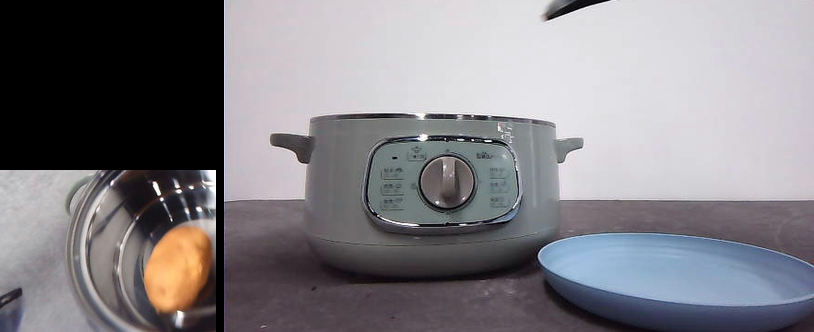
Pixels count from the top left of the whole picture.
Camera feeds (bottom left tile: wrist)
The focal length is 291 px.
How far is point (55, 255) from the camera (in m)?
0.48
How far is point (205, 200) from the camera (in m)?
0.34
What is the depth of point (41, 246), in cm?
50.0
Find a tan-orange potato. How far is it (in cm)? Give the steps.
Location: (180, 268)
Opposite edges: (178, 226), (178, 312)
Apparent size = 312 − 226 = 86 px
Physical size ≈ 8.7 cm
Depth = focal length × physical size / apparent size = 291 × 8.7 / 86 = 29.4 cm
